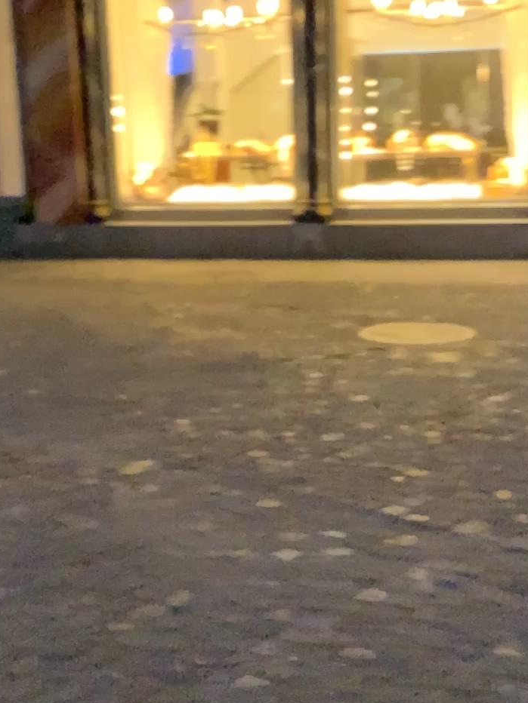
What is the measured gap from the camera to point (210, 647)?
9.81 ft

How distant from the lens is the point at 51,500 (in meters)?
4.17

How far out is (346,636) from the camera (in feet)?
9.98

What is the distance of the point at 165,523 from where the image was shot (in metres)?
3.93

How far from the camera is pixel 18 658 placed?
9.66ft

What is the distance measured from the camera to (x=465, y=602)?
3.25m

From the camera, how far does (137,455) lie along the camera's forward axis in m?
4.70

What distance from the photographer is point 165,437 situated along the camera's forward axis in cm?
492
